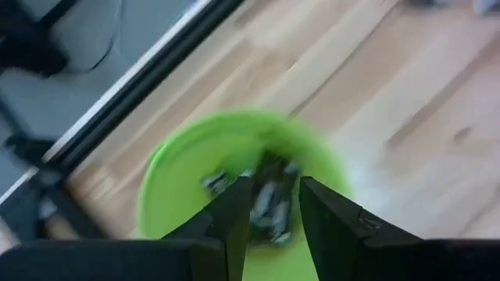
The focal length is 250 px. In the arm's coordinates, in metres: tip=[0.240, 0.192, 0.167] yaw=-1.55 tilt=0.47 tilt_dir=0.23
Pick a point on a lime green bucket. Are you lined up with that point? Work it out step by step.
Lime green bucket: pixel (219, 145)
Where the gripper would land: (278, 178)
Offset right in the image ≈ -0.052 m
Offset up in the image ≈ 0.030 m
Image right, in the arm's axes = (cos(yaw), sin(yaw)) = (cos(-1.55), sin(-1.55)) = (0.021, -1.000)
Image up, in the arm's axes = (-sin(yaw), cos(yaw)) = (1.000, 0.021)
Move = offset right × image right + offset up × image up = -0.052 × (0.021, -1.000) + 0.030 × (1.000, 0.021) = (0.029, 0.053) m
Goal = tip + move = (0.240, 0.192) + (0.029, 0.053) = (0.269, 0.245) m
Length of the move = √(0.029² + 0.053²) = 0.060 m
Lined up (within 0.02 m)? 0.060 ≥ 0.02, so no
